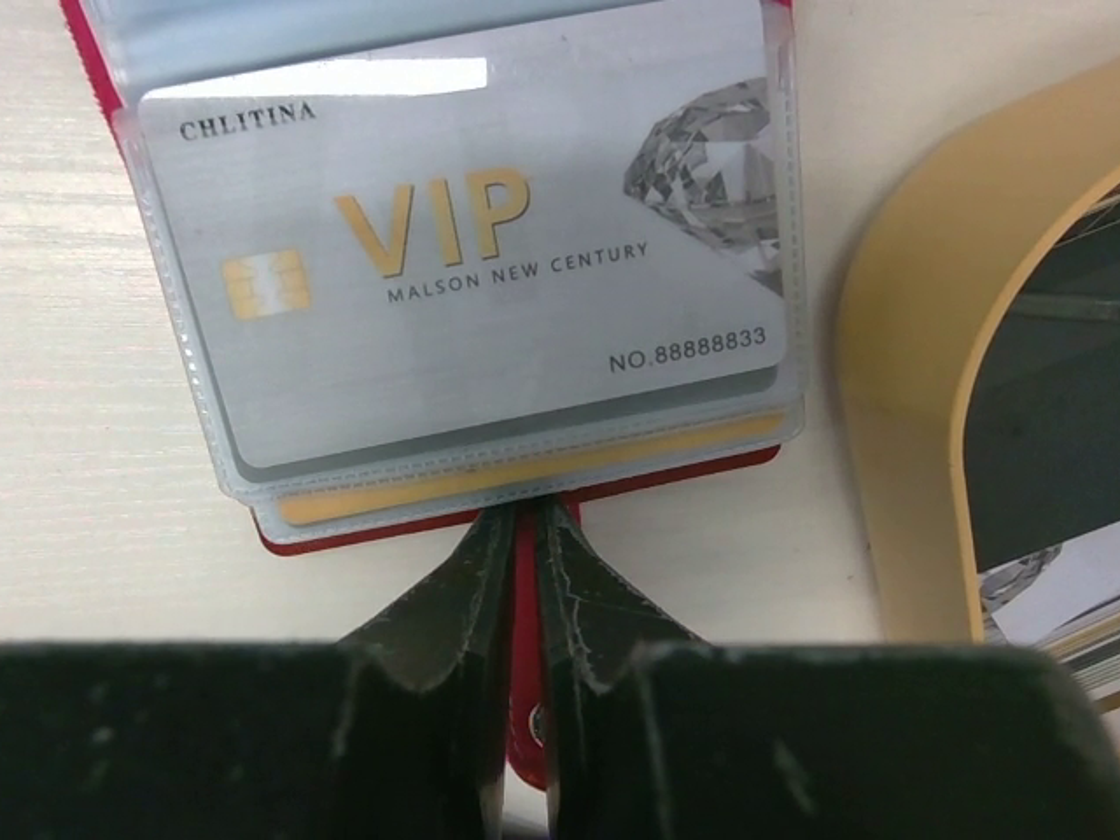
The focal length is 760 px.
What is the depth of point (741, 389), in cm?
11.8
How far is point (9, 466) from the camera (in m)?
0.135
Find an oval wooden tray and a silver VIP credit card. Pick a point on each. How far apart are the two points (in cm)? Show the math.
Oval wooden tray: at (910, 350), depth: about 11.3 cm
Silver VIP credit card: at (476, 263), depth: about 10.7 cm
Difference in the image plane: about 6.6 cm
Depth difference = 11.3 - 10.7 = 0.6 cm
Straight-line distance = sqrt(difference in the image plane^2 + depth difference^2) = sqrt(6.6^2 + 0.6^2) = 6.6 cm
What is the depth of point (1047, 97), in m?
0.120
